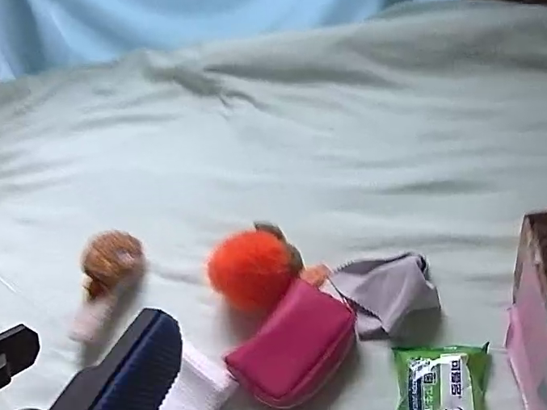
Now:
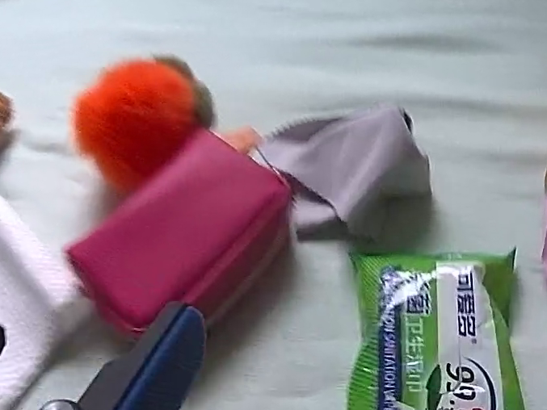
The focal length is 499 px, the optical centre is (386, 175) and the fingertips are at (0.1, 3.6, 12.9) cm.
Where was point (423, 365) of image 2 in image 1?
out of view
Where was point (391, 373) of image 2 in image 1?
out of view
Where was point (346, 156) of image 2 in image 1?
[387, 290]
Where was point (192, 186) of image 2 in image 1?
[298, 315]
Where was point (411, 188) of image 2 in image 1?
[428, 306]
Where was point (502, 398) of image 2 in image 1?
out of view
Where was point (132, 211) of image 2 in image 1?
[265, 332]
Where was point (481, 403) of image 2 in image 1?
out of view
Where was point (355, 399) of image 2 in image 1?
out of view
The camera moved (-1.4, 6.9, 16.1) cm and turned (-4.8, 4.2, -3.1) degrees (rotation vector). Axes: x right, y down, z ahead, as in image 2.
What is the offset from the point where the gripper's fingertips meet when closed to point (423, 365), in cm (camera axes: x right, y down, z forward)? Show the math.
Match in image 1: out of view, so can't triangulate
Estimated depth ~ 17.6 cm
Right of the camera ~ 1.4 cm
Down from the camera ~ 7.1 cm
From the fingertips = (right, down, depth) - fingertips = (1.4, 7.1, 17.6) - (0.1, 3.6, 12.9) = (1.3, 3.5, 4.7) cm
Between the fingers? no
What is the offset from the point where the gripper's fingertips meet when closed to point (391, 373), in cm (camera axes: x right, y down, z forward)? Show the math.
Match in image 1: out of view, so can't triangulate
Estimated depth ~ 17.5 cm
Right of the camera ~ 0.2 cm
Down from the camera ~ 7.4 cm
From the fingertips = (right, down, depth) - fingertips = (0.2, 7.4, 17.5) - (0.1, 3.6, 12.9) = (0.1, 3.8, 4.6) cm
Between the fingers? no
